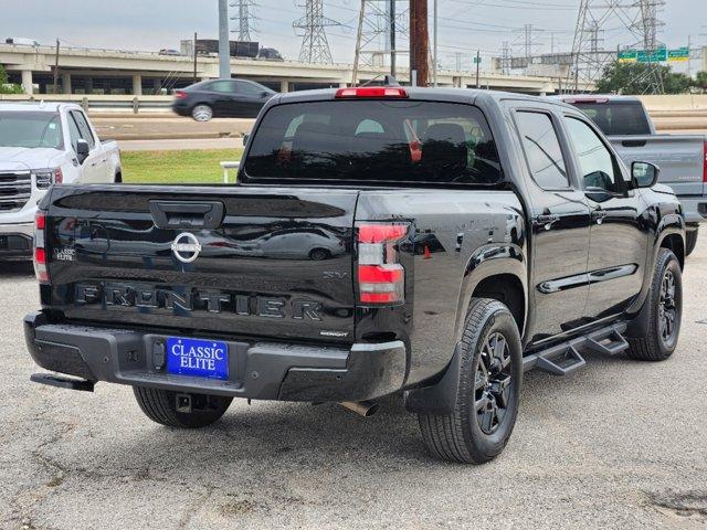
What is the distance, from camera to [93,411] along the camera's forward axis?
6.54 m

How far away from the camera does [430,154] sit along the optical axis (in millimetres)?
6035

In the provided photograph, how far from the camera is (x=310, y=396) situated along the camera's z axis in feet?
15.1

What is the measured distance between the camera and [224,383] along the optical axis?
15.4 feet

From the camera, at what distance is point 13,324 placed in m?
9.55

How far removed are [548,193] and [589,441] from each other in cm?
141

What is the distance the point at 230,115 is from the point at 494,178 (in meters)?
34.8

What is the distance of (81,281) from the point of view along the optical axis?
510 cm

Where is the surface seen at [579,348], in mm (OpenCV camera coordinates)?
(1441, 532, 6867)

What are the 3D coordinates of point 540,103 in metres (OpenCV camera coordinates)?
(1.15, -0.99, 6.59)

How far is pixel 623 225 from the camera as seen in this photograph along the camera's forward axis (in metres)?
7.19

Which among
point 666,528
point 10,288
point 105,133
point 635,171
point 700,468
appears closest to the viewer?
point 666,528

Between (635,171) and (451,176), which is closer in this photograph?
(451,176)

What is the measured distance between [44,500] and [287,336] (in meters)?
1.37

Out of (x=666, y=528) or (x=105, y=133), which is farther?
(x=105, y=133)

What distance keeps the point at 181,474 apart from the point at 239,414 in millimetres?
1171

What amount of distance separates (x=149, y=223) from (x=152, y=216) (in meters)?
0.03

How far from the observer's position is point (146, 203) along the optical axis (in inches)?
191

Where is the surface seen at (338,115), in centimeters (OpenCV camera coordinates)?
(-9, -87, 625)

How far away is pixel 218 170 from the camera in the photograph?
2659cm

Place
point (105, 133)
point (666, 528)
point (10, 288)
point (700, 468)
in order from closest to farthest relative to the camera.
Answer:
point (666, 528)
point (700, 468)
point (10, 288)
point (105, 133)

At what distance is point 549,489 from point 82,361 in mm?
2256
